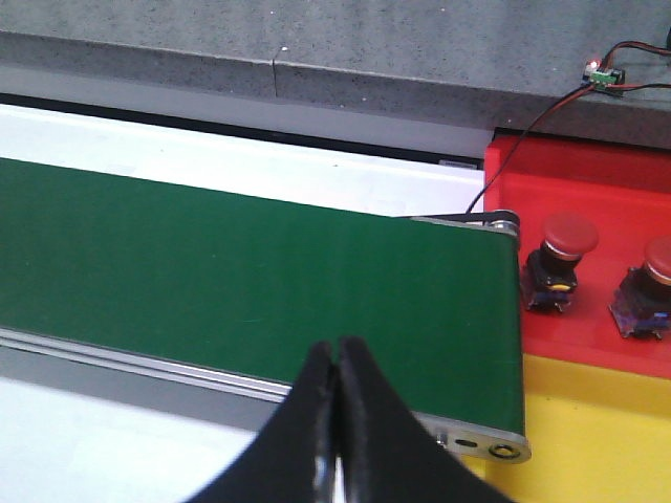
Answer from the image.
### From the camera, how far is the spot at 519,28? A rough figure will do.
55 cm

### Need to know the nearer one: the spot at 586,285 or the spot at 559,172.
the spot at 586,285

### What's the depth of the spot at 17,466 in this frame? A rough figure will do.
33 cm

### From the camera's point of view, is the spot at 540,208 or the spot at 586,330 farther away?
the spot at 540,208

### How far does the spot at 180,228 lie from the point of view of this shot? A rough figure will do.
38 cm

